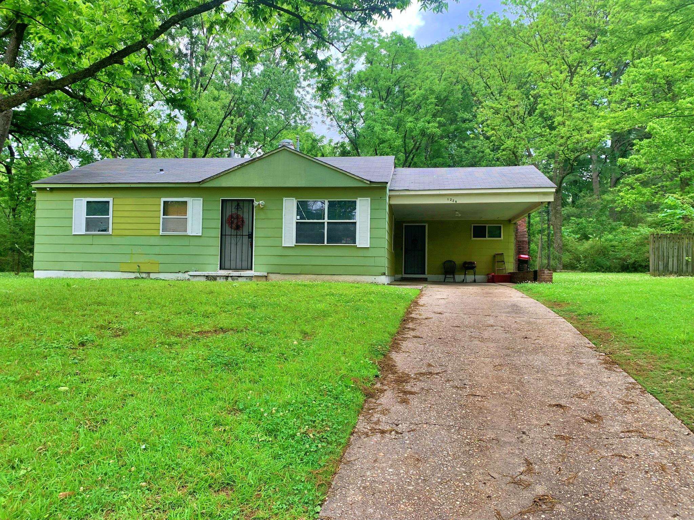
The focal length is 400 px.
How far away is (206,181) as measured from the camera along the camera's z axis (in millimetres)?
10906

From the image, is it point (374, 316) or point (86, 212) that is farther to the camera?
point (86, 212)

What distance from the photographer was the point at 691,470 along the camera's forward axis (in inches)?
88.8

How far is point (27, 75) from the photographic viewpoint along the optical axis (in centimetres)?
756

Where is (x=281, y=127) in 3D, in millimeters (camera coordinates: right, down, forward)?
(-4086, -8246, 25016)

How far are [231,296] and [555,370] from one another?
4.74 meters

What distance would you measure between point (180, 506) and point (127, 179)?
11.7 meters

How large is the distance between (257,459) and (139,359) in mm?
1951

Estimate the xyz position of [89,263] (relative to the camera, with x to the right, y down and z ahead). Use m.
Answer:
(-7.36, 0.11, 11.48)

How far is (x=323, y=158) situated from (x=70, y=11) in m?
7.62

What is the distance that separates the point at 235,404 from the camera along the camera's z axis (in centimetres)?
282

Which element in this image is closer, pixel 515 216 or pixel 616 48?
pixel 616 48

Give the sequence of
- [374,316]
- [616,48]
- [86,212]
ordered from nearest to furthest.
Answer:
[374,316]
[616,48]
[86,212]

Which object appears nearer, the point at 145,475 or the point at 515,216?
the point at 145,475

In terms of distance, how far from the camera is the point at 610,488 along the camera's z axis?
2104 mm

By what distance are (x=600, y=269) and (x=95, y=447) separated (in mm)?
23258

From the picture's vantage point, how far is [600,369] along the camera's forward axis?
152 inches

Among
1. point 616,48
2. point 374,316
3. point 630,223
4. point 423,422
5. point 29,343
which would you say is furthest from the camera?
point 630,223

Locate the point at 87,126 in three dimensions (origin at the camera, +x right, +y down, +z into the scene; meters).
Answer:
(-5.16, -2.66, 8.00)

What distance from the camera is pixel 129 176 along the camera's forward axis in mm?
11852

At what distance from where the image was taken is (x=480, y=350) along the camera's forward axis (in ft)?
15.0

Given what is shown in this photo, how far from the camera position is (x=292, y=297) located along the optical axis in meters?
6.82

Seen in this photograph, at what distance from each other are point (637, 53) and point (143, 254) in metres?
23.6
